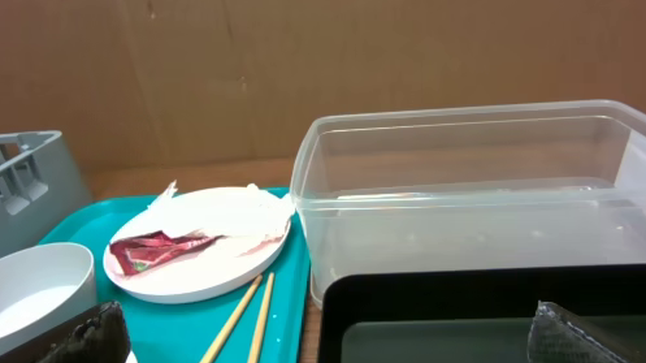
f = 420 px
[request] Work out how far the spot at <584, 155> is from the camera's viewpoint. Give it in mm.
[reply] 456 millimetres
[request] How much distance separates the camera from the spot at <18, 142> in mm?
[reply] 542 millimetres
[request] How far are the spot at <193, 210> and the spot at <445, 34> from each other in mm?
[reply] 384 millimetres
[request] Depth to the spot at <74, 29>, please. Give it in mm.
[reply] 562 millimetres
